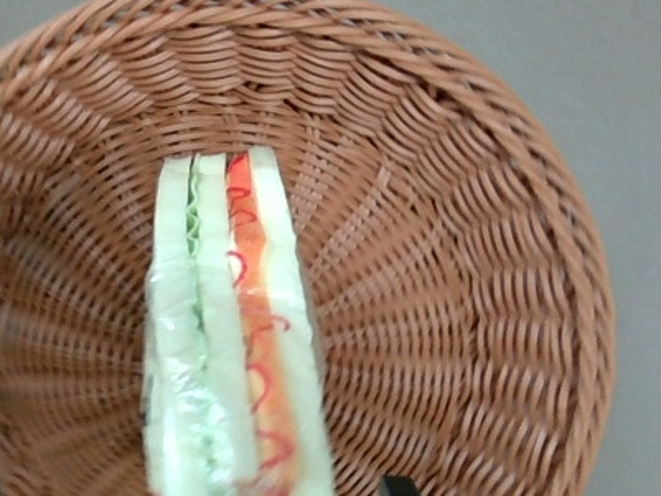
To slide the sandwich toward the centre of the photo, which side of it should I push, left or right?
left
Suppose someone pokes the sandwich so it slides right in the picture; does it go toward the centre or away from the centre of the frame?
toward the centre
